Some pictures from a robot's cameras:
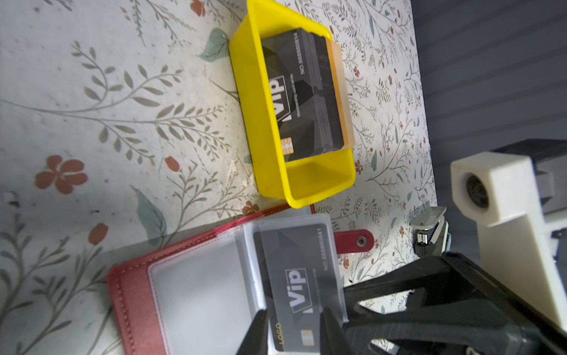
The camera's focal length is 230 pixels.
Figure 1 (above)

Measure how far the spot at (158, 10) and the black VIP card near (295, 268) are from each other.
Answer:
0.172 m
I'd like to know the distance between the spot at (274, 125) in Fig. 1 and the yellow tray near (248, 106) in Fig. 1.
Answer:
0.031 m
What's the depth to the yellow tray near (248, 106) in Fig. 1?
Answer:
0.170 m
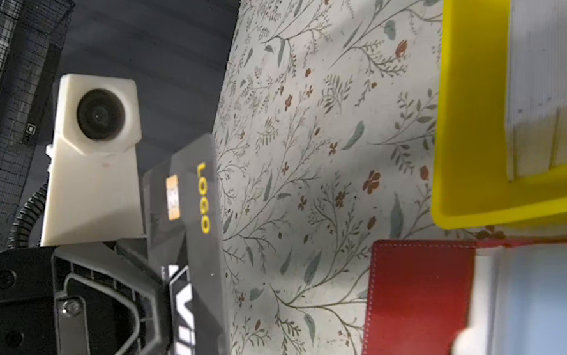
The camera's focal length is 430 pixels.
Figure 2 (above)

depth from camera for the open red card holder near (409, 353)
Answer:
0.227 m
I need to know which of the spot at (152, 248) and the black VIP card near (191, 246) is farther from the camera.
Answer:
the spot at (152, 248)
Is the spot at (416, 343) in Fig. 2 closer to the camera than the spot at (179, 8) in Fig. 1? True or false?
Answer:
false
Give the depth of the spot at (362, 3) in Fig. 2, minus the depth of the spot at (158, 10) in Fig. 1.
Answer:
0.258 m
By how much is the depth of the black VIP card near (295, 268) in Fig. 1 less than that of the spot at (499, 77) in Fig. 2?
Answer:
0.082 m
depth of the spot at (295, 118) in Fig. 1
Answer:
0.176 m
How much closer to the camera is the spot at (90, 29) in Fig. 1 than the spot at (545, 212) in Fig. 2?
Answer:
0.039 m
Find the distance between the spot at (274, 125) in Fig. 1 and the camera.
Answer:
0.151 m
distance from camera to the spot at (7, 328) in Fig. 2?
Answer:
0.158 m
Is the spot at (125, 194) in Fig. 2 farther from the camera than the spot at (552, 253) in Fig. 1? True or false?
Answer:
true
